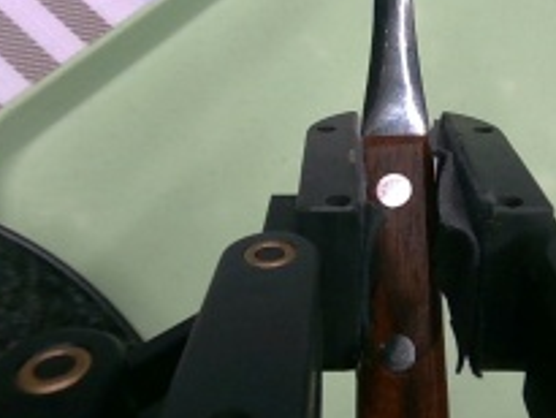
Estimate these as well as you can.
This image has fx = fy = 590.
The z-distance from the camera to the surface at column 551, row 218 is 76 millimeters.
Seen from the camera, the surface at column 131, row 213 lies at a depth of 189 millimeters.
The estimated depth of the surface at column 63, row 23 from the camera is 211 millimeters.
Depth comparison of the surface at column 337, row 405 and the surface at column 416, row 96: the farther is the surface at column 337, row 405.
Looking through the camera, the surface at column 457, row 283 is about 84 millimeters away.
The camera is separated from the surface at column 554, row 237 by 76 millimeters.
